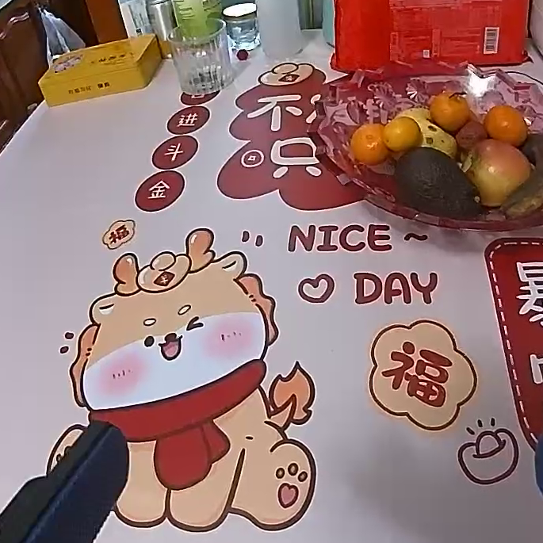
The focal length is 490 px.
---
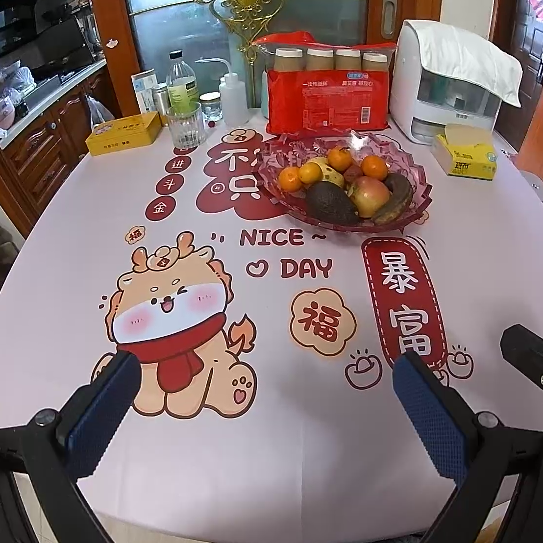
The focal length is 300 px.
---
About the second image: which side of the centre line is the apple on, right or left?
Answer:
right
